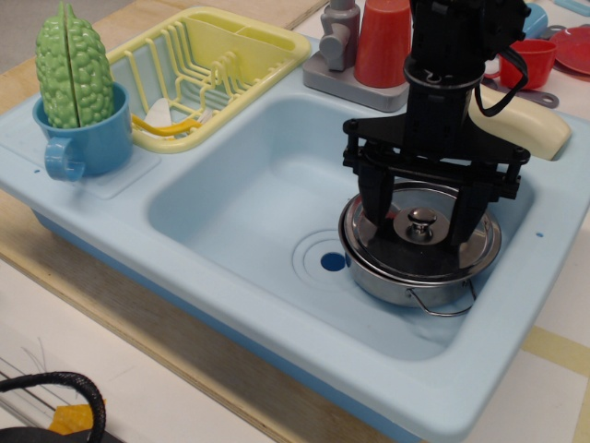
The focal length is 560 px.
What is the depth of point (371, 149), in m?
0.33
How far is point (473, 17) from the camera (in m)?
0.25
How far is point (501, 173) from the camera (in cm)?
31.6
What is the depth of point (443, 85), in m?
0.27
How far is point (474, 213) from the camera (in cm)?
32.0
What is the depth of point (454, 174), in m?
0.32
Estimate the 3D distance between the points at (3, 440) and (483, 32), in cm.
28.9
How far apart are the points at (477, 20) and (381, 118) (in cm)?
8.7
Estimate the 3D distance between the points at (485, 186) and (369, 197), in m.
0.07
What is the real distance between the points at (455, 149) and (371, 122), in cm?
5.2
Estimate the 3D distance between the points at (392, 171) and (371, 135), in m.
0.03
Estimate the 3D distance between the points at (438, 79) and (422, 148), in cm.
4.5
